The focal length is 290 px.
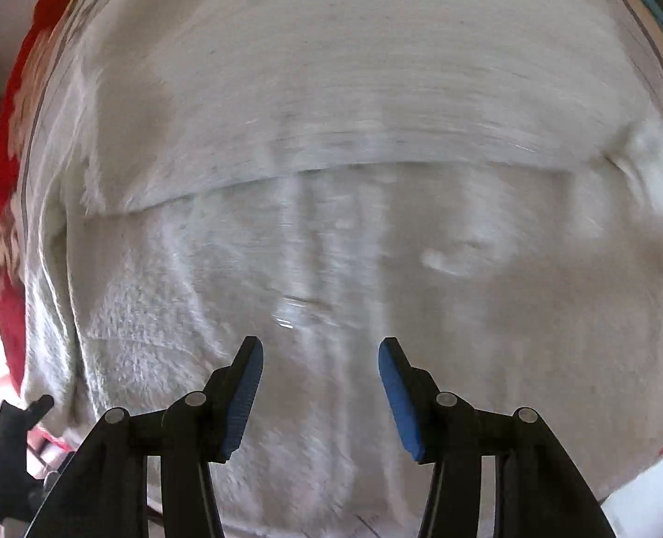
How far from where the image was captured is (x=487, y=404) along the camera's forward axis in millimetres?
161

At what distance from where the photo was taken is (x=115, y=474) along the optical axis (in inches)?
1.64

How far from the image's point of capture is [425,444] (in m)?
0.065

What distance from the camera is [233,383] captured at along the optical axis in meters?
0.087

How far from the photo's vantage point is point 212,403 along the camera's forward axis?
0.246ft

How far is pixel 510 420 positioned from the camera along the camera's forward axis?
66 mm

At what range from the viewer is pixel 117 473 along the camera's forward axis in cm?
4.2

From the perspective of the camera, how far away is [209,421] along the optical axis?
71 mm
